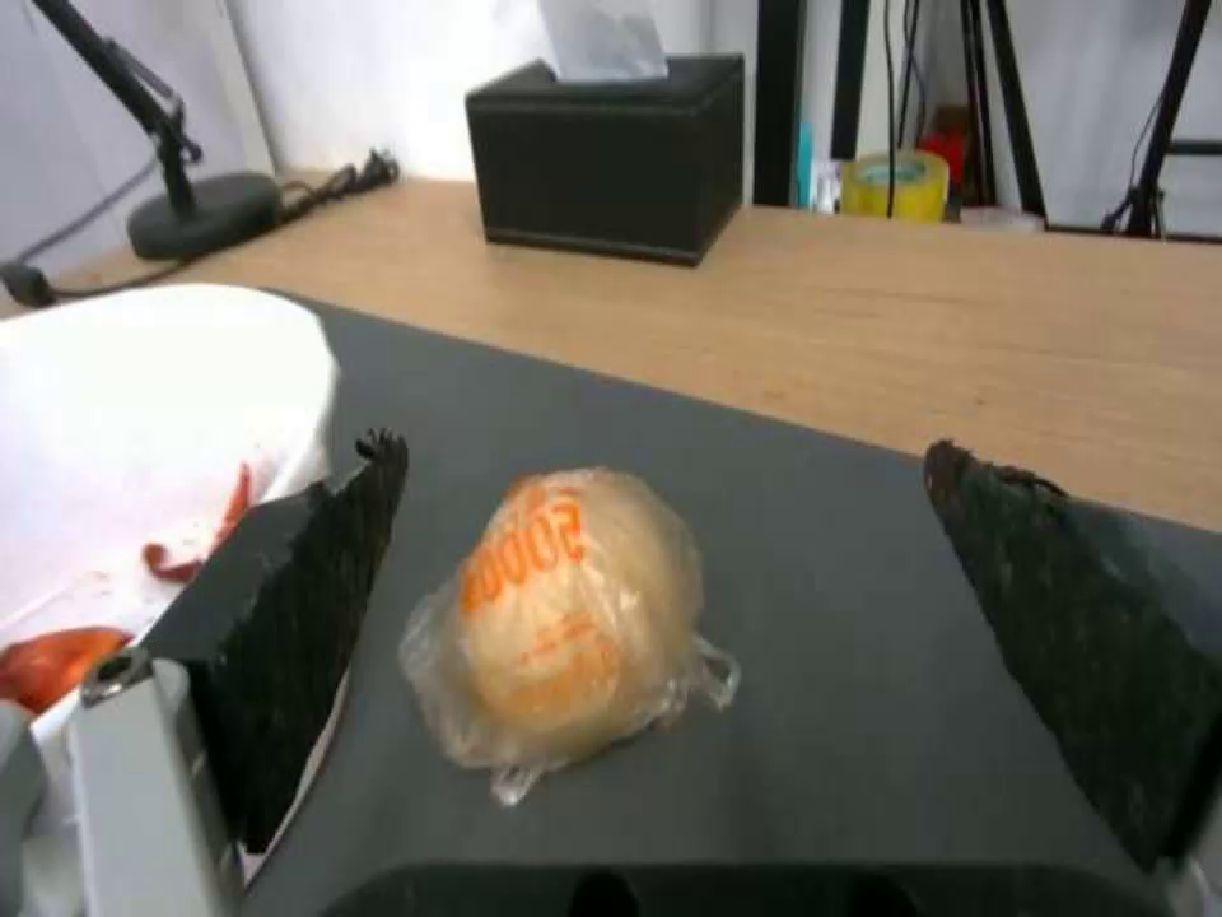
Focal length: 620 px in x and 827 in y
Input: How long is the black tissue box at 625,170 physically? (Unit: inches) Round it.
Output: approximately 9 in
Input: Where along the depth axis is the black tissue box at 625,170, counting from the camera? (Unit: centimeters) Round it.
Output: approximately 46 cm
